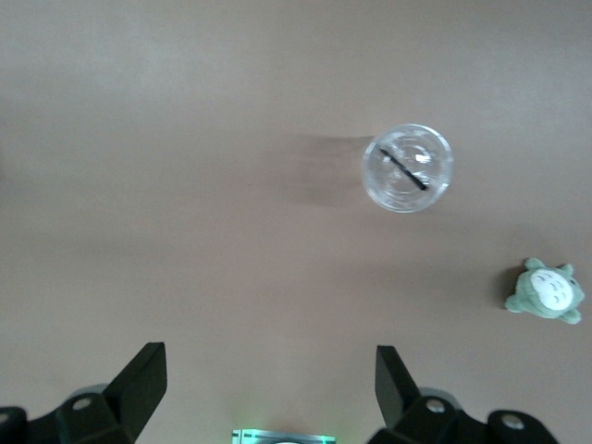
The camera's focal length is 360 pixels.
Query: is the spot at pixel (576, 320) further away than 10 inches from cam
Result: Yes.
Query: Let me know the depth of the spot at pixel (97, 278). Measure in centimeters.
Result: Roughly 58 centimeters.
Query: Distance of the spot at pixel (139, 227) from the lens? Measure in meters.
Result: Maybe 0.56 meters.
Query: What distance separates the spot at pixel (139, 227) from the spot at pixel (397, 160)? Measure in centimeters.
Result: Just about 40 centimeters.
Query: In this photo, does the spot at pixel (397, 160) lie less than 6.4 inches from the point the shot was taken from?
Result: No.
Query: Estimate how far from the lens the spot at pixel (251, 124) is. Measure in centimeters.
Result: Estimated at 52 centimeters.
